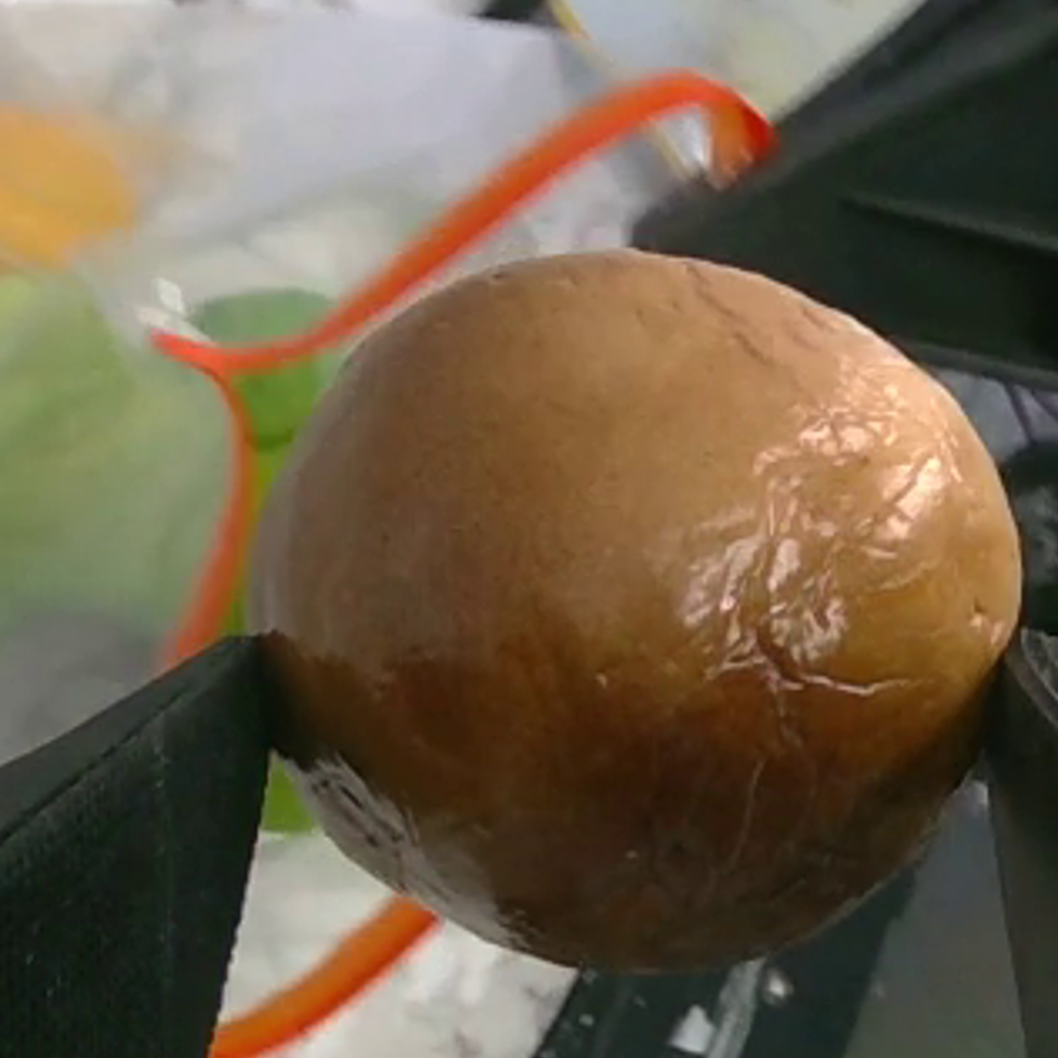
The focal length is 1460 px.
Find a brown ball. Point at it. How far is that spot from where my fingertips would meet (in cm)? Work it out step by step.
Where the fingertips would meet: pixel (628, 668), depth ≈ 14.9 cm
Brown ball: pixel (641, 550), depth ≈ 11.9 cm
Ahead = object depth − fingertip depth = 11.9 − 14.9 = -3.0 cm
Right of the fingertips ≈ 0.3 cm
Down from the fingertips ≈ -1.3 cm
Distance = √(ahead² + right² + down²) = √((-3.0)² + 0.3² + (-1.3)²) = 3.3 cm
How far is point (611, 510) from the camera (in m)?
0.12
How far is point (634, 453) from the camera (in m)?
0.12
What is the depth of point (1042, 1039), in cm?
12.4
